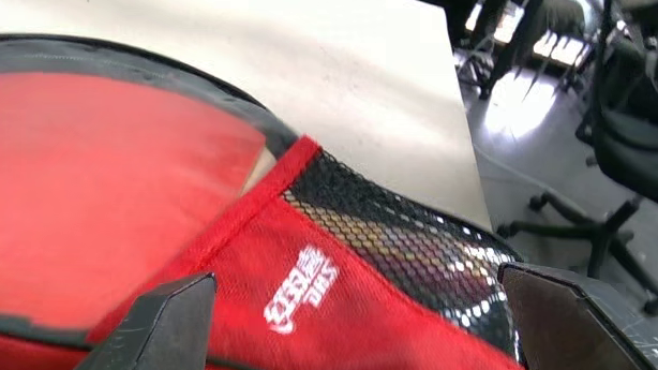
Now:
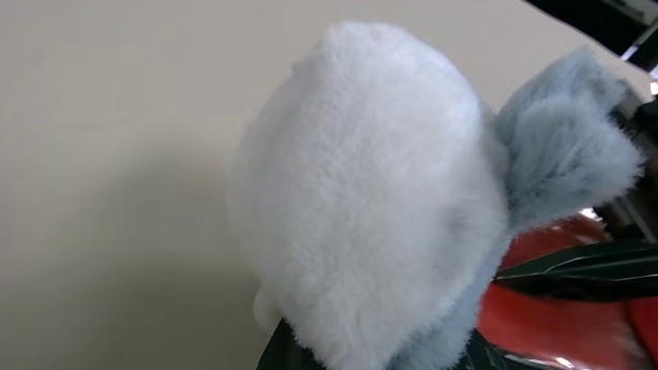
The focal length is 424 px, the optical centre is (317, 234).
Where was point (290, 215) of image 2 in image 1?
out of view
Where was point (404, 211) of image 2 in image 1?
out of view
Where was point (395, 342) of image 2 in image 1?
out of view
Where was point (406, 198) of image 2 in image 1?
out of view
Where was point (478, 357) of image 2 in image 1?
on the gripper
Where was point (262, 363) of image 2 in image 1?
on the gripper
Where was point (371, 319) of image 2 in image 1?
out of view
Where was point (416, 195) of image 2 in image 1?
out of view
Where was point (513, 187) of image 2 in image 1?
out of view
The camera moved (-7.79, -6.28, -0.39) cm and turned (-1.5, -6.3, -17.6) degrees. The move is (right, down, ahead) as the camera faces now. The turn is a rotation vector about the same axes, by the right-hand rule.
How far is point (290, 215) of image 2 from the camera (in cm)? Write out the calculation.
Same point in image 1: out of view, so can't triangulate
Estimated depth ≈ 6.5 cm
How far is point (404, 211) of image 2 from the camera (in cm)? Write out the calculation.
Same point in image 1: out of view, so can't triangulate
Estimated depth ≈ 6.1 cm
